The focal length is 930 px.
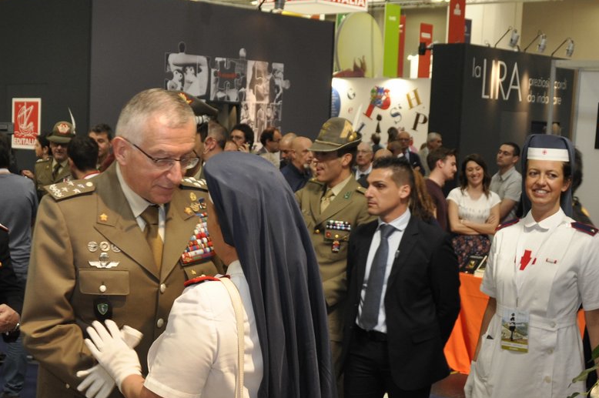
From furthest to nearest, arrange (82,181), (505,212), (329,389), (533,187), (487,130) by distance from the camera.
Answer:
(487,130) > (505,212) > (533,187) > (82,181) > (329,389)

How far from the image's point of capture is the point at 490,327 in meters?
3.55

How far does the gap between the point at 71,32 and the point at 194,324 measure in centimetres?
731

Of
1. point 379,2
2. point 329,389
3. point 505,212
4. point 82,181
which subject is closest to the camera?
point 329,389

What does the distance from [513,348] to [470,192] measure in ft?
16.0

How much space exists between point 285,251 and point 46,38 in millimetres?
7628

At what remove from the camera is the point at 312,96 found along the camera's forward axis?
10872 millimetres

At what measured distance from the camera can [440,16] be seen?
28339 mm

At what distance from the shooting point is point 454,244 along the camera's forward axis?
7764mm

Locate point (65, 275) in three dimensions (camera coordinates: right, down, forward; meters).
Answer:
(-0.63, 0.20, 2.46)

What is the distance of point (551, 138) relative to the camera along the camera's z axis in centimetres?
355

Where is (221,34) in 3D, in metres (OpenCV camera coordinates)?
(-0.81, -1.68, 9.66)

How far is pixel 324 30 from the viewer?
10984 mm

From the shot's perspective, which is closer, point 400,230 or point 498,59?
point 400,230

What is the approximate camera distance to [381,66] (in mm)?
16099

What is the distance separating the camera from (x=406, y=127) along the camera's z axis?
15246 millimetres

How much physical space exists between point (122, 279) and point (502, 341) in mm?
1588

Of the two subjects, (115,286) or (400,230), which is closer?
(115,286)

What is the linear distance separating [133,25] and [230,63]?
1.28 meters

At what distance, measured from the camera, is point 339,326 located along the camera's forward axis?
4.21 m

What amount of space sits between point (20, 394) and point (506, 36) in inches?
533

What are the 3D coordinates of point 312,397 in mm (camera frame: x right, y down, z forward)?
(30, 433, 2019)

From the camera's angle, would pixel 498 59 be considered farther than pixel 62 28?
Yes
